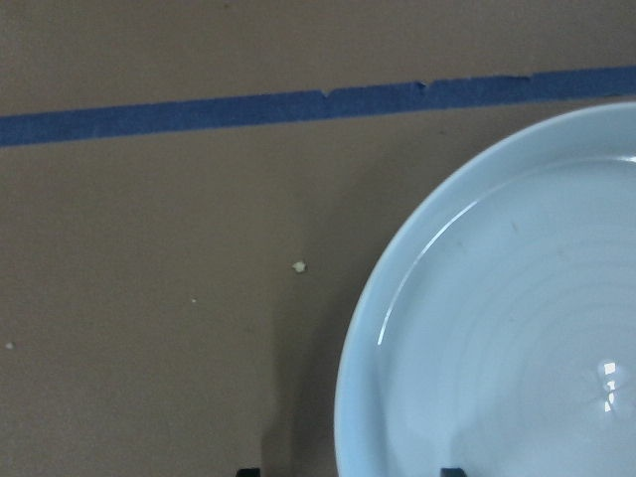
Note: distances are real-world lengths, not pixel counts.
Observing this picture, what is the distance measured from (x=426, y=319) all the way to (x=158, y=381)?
94mm

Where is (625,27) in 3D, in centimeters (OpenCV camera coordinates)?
(10.6, -7.4, 15.8)

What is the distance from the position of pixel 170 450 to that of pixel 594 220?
0.163 metres

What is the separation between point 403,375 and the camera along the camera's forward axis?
0.489 feet

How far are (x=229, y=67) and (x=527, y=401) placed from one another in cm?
14.9

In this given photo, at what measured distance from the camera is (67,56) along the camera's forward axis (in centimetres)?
15.3

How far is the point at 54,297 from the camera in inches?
6.17

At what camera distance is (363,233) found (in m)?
0.159

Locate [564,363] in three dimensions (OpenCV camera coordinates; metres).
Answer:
(0.081, 0.041, 0.152)

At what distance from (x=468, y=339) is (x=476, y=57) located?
0.095 meters

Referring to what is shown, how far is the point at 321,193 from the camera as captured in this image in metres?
0.158

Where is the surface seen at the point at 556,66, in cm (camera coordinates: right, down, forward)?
(8.2, -6.0, 15.8)

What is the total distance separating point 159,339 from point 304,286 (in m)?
0.053

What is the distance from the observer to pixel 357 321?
14.5cm

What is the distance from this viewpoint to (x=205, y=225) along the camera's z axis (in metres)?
0.157

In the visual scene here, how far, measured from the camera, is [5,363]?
15.7 cm

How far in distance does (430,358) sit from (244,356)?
63 millimetres

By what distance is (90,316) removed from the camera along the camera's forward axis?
157 millimetres
